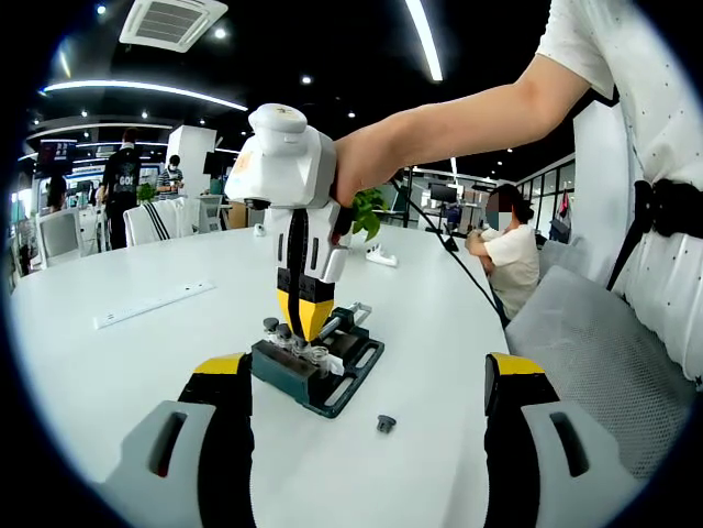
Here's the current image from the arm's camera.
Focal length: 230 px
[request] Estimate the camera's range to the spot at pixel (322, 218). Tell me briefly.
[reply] That's 0.19 m.
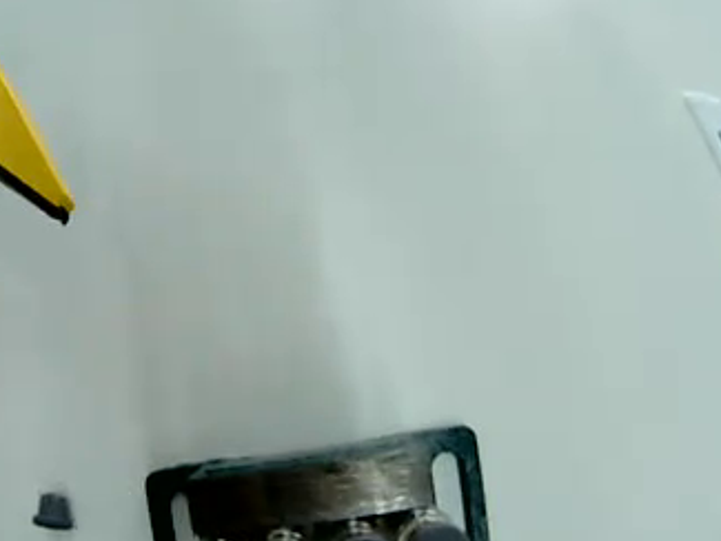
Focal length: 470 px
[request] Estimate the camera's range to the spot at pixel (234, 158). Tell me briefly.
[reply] That's 0.22 m.
